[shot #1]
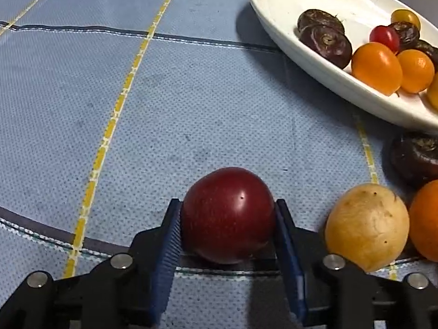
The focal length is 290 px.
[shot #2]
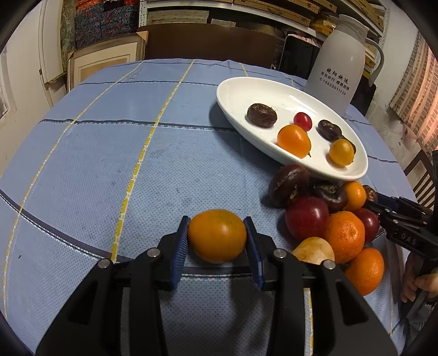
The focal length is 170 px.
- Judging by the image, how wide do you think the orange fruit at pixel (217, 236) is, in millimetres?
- 37 mm
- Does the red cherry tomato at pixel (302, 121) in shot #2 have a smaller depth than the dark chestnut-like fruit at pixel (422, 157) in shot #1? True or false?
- false
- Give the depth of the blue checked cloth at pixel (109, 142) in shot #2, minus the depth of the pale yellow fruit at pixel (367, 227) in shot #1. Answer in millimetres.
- 66 mm
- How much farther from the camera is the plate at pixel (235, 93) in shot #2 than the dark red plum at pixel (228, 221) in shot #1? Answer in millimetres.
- 148 mm
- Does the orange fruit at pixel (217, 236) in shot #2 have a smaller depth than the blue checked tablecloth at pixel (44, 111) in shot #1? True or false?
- true
